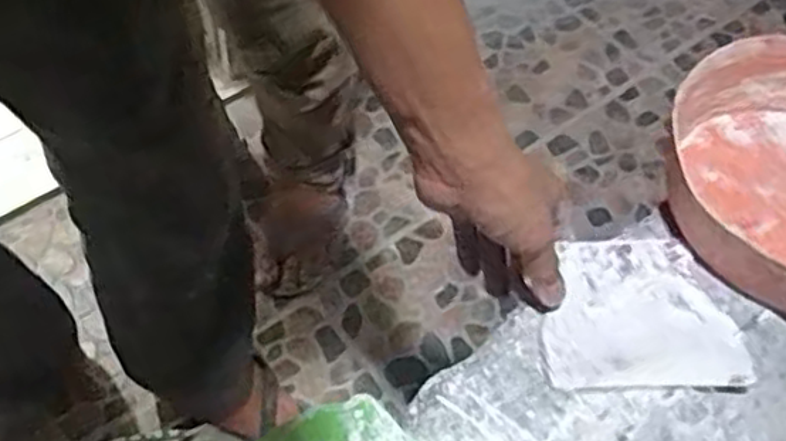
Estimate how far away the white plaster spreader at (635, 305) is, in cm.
56.1
